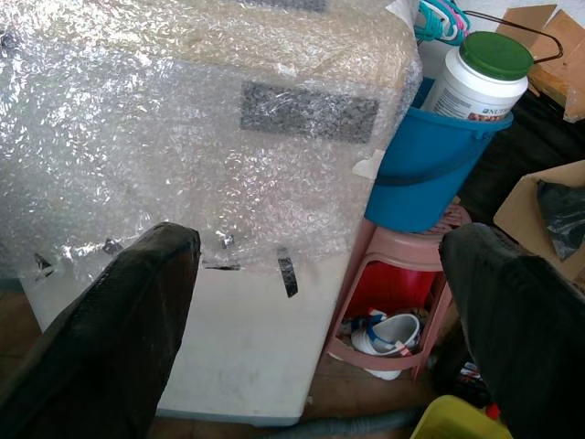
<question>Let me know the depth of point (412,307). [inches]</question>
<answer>34.9 in.</answer>
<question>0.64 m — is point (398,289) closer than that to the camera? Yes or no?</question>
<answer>No.</answer>
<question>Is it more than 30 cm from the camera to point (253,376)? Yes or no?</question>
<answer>Yes.</answer>
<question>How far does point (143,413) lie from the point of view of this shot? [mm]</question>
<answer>72 mm.</answer>
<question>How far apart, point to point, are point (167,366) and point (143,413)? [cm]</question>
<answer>1.2 cm.</answer>
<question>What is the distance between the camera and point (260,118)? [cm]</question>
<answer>35.3 cm.</answer>
